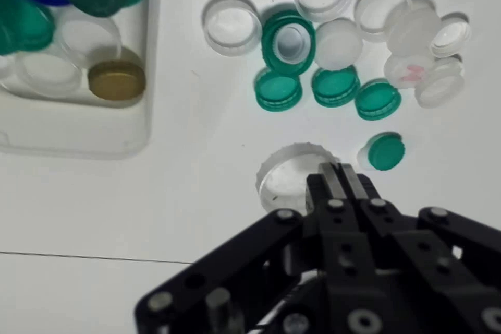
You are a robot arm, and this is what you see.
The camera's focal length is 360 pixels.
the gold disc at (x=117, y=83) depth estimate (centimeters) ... 25.3
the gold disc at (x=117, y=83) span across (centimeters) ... 3.8
